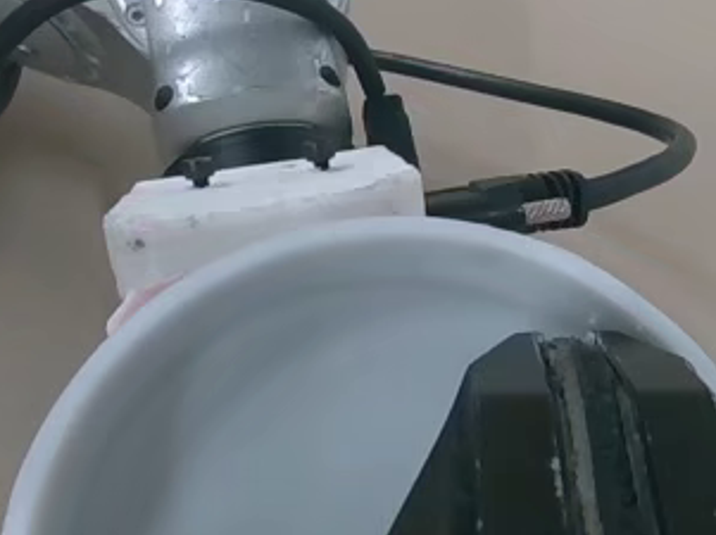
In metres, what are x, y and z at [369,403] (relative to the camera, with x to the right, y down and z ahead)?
(0.001, 0.015, 0.103)

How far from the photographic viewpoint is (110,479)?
0.093m

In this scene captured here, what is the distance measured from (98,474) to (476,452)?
0.043 m

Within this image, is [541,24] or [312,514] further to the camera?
[541,24]

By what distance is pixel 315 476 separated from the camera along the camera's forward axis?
10.1 cm

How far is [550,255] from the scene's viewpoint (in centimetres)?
10.0

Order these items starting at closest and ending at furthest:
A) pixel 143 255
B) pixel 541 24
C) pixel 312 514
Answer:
pixel 312 514 → pixel 143 255 → pixel 541 24

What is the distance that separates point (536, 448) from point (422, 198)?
86 millimetres

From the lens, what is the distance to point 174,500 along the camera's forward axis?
9.7 cm

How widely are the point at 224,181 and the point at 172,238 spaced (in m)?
0.030

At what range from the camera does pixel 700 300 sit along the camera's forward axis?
256mm

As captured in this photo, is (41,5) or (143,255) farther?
(41,5)

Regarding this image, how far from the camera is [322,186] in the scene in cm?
15.5

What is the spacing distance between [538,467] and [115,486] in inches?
1.84

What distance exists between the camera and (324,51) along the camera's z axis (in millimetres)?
216

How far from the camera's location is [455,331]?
0.104 m

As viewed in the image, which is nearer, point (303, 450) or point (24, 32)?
point (303, 450)

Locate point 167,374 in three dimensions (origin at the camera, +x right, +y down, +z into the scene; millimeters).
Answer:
(-19, 11, 97)

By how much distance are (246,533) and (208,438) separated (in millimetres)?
11

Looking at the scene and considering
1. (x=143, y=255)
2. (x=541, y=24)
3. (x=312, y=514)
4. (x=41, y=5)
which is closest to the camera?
(x=312, y=514)

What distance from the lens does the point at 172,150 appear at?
0.210m

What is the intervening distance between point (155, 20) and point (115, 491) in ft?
0.469

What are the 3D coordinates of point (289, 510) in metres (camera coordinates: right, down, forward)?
(-0.007, 0.025, 0.100)
